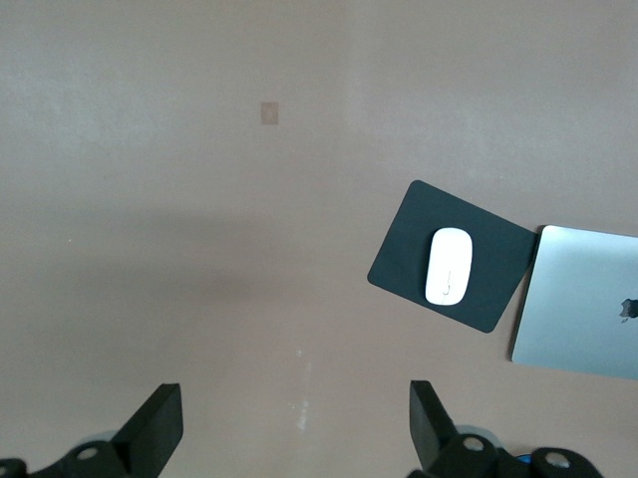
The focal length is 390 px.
1. What two moves in the plane normal to the approach direction would put the TCP in line with the mouse near (451,251) in centimeters? No need to be exact. Don't use digits.
Nineteen centimetres right; two centimetres up.
2. The mouse near (451,251) — how far ahead of the fingertips along the approach axis in centimeters? No need to be exact. Don't use digits.
Thirty-seven centimetres.
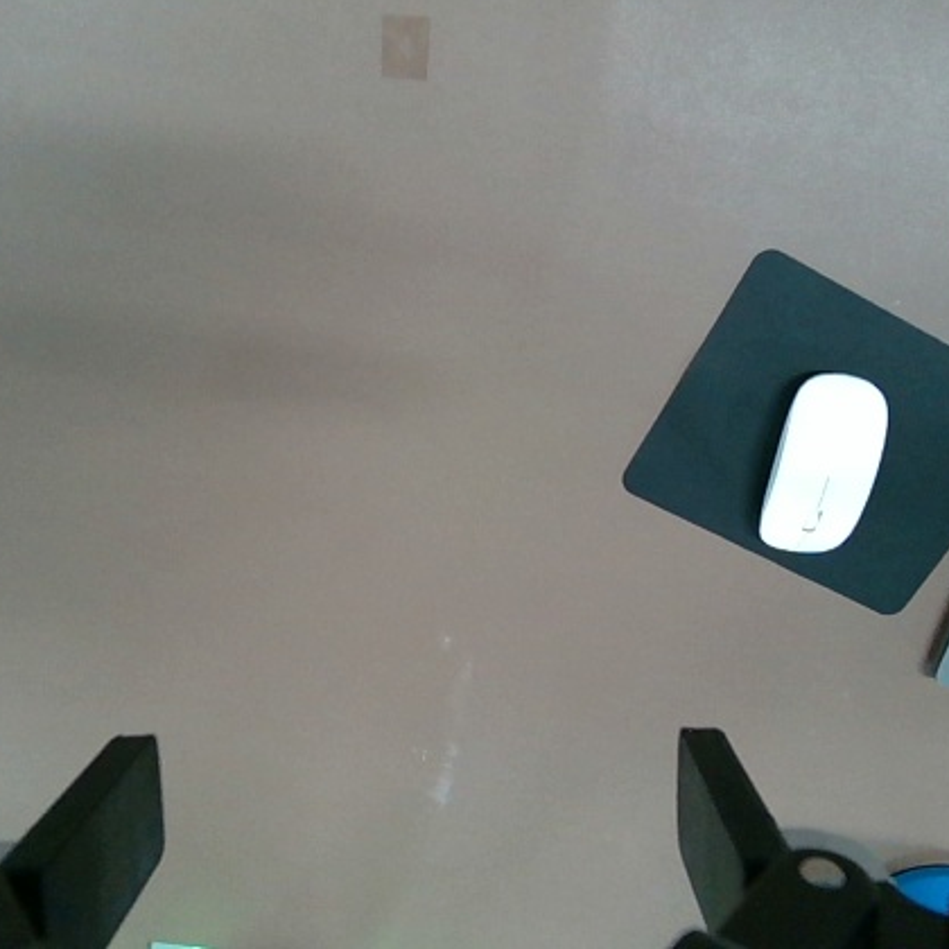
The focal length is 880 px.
3. What two moves in the plane normal to the approach direction would put the TCP in line with the mouse near (837,428) in centimeters? No need to be exact. Don't use digits.
Twenty-one centimetres right; three centimetres up.
4. The mouse near (837,428) — how far ahead of the fingertips along the approach axis in centimeters? No need to be exact. Don't use digits.
Thirty-three centimetres.
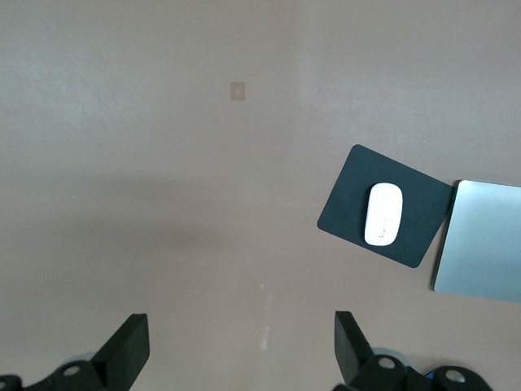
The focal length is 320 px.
5. What two moves in the plane normal to the approach direction would put the TCP in line with the mouse near (386,197) in centimeters? No need to be exact. Don't use digits.
Twenty-two centimetres right; three centimetres up.
6. The mouse near (386,197) — how far ahead of the fingertips along the approach axis in centimeters? No need to be exact. Don't use digits.
Thirty-eight centimetres.
